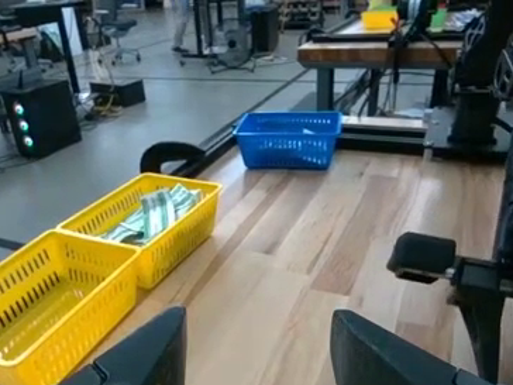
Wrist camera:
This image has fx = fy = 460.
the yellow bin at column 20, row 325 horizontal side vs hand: left
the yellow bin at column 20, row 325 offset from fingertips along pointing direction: 10.8 inches
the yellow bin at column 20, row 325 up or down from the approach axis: down
